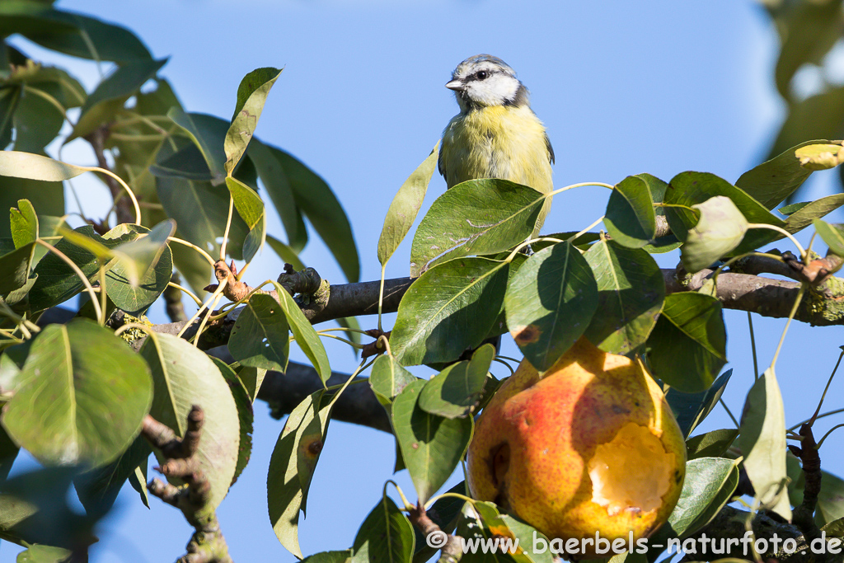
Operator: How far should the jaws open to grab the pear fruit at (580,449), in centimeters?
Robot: 7.0 cm
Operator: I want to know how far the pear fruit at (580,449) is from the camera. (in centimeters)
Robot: 33.6 cm
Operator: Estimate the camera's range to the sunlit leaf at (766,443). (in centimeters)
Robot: 31.8 cm
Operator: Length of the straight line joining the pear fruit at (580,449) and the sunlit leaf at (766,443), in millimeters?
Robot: 59 mm
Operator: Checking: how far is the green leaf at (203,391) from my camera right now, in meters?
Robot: 0.339 m
